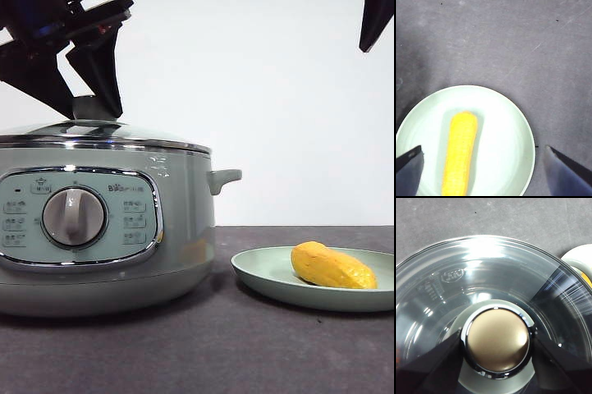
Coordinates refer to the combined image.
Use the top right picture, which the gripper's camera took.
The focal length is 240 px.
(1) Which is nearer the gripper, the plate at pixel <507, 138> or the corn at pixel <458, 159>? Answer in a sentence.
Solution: My pick is the corn.
